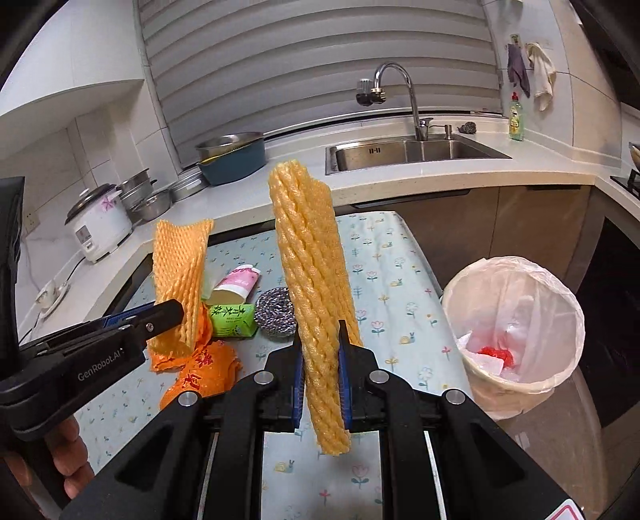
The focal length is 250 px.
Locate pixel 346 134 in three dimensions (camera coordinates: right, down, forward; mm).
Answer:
(103, -565, 933)

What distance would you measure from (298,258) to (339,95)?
1.076 m

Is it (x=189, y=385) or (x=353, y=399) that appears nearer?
(x=353, y=399)

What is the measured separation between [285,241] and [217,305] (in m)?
0.316

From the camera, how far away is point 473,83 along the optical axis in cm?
75.8

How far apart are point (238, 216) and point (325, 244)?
515 mm

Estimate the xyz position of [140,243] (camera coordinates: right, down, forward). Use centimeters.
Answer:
(-54.6, -7.6, 60.0)

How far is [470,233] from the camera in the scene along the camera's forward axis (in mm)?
586

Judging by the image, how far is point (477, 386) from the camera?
0.777 ft

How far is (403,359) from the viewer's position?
250mm

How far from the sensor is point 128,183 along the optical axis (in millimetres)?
759

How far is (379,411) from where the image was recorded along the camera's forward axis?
2.61 inches

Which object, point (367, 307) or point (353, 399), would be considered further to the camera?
point (367, 307)

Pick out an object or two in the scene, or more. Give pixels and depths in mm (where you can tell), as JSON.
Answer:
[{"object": "steel scourer", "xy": [276, 308], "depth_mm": 310}, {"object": "lined bin", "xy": [520, 390]}]

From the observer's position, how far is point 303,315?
91mm

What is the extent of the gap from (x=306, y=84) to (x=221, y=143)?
1.435 ft

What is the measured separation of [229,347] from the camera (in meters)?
0.284

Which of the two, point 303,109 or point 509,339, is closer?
point 509,339
